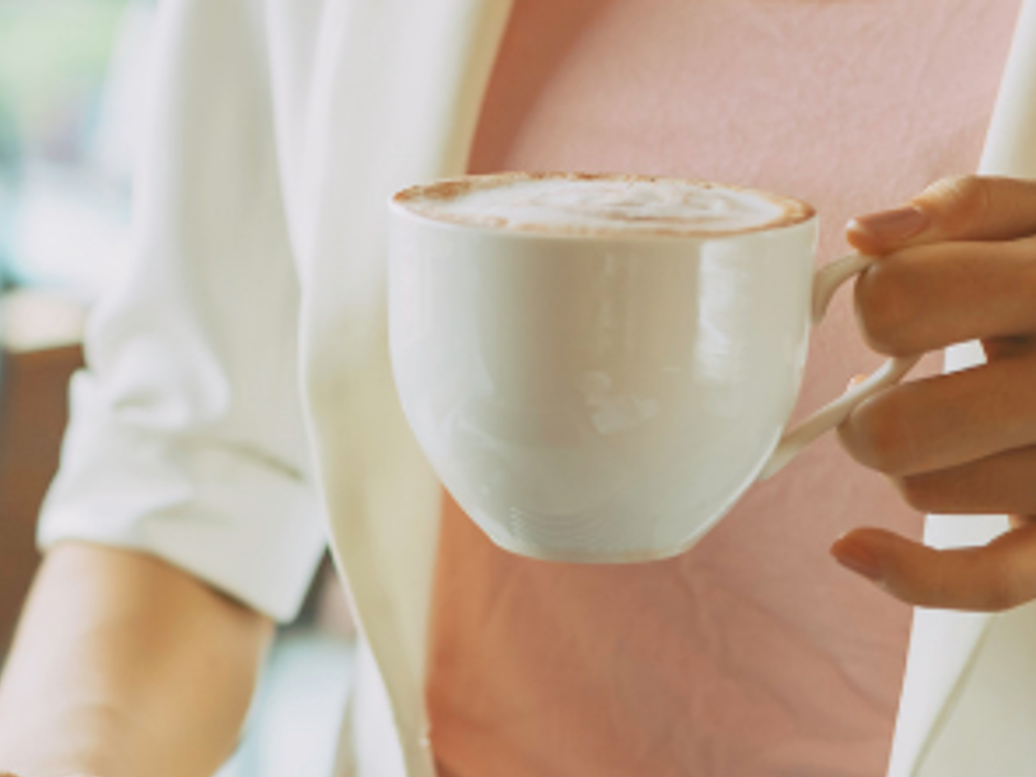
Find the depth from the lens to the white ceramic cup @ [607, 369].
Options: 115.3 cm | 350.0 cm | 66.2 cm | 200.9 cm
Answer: 66.2 cm
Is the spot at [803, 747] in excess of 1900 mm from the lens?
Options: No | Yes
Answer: No
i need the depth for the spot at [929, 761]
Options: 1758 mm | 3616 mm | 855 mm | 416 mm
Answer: 855 mm
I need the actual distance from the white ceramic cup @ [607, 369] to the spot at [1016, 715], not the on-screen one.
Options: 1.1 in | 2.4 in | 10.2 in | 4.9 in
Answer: 10.2 in
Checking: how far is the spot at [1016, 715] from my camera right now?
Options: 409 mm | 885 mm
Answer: 885 mm
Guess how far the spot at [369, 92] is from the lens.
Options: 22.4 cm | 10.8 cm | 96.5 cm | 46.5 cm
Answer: 96.5 cm
